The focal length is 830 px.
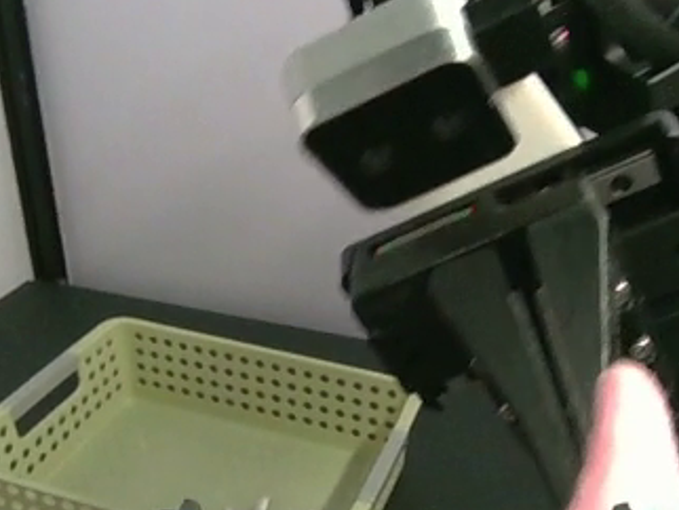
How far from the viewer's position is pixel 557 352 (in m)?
0.181

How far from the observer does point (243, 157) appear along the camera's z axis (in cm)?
90.3

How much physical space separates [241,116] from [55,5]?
23.2 cm

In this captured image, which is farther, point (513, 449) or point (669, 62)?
point (513, 449)

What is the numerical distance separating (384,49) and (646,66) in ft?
0.466

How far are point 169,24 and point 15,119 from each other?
0.221 metres

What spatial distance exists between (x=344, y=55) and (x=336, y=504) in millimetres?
533

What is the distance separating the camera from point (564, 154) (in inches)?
8.54

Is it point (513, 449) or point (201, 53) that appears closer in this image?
point (513, 449)

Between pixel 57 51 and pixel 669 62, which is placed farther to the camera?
pixel 57 51

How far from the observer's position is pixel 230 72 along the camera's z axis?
0.868m

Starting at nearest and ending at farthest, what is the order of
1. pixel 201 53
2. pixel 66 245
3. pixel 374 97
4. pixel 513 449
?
1. pixel 374 97
2. pixel 513 449
3. pixel 201 53
4. pixel 66 245

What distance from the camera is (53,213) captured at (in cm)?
101.8

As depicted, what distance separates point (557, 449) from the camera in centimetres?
17.2

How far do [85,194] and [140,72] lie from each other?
177mm

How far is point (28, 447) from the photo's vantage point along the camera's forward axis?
2.162 feet

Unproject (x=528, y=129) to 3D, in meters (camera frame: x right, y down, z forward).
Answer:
(0.050, -0.033, 0.215)

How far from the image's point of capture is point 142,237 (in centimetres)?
99.4

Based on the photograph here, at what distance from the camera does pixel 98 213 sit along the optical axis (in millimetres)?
1003

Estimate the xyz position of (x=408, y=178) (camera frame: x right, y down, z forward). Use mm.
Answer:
(16, -18, 189)

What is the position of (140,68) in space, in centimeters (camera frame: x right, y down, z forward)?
(-21.0, -19.8, 90.3)

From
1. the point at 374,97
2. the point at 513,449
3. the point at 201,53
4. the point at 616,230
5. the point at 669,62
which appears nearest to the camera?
the point at 374,97

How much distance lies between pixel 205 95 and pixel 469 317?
73.5 centimetres
